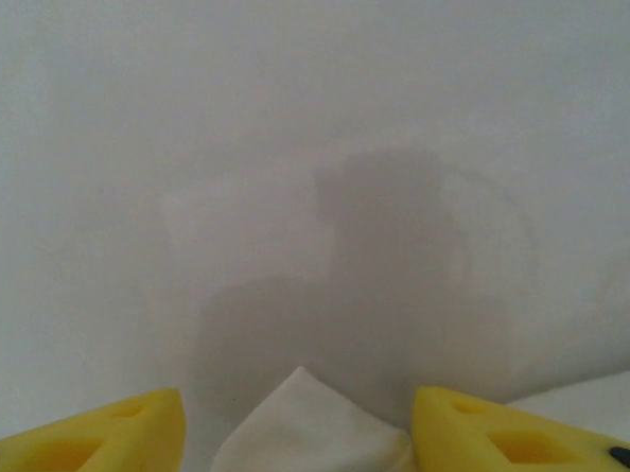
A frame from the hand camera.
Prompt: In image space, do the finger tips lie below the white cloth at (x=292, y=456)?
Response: no

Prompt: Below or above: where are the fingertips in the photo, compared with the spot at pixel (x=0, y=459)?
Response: above

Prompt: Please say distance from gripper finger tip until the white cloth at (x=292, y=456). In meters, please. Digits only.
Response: 0.01

